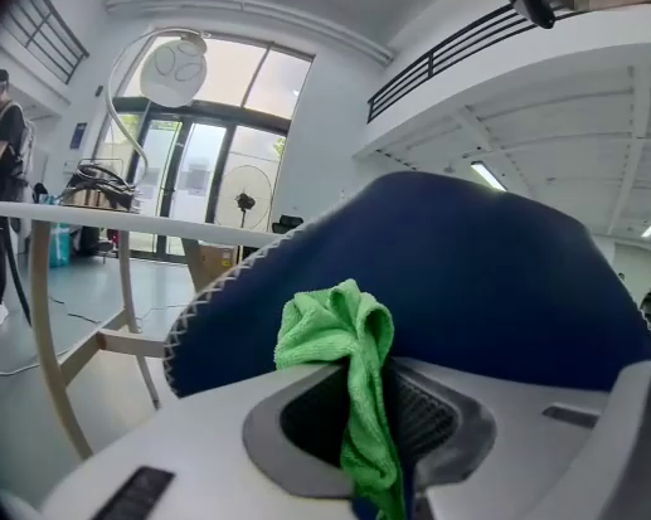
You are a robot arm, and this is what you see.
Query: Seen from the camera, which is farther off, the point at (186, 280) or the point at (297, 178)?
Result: The point at (297, 178), it's more distant.
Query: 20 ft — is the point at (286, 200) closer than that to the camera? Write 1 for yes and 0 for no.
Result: 1
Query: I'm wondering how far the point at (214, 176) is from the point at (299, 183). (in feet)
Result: Somewhere around 4.5 ft.
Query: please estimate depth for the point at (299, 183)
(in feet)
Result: Close to 10.0 ft.
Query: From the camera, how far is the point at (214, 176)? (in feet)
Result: Close to 9.2 ft.
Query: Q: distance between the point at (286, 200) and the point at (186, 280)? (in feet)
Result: It's about 6.0 ft.
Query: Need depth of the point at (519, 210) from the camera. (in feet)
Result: I'd estimate 0.4 ft.
